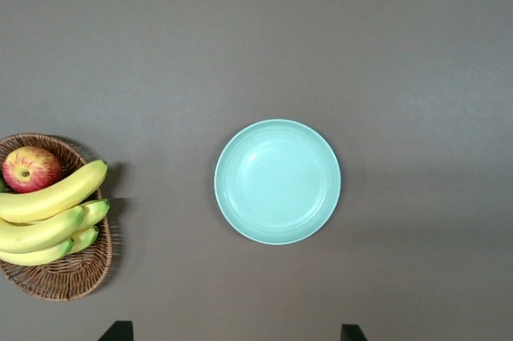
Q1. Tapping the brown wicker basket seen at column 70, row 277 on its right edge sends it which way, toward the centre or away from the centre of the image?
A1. away from the centre

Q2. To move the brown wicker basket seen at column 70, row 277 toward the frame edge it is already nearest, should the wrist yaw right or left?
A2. right

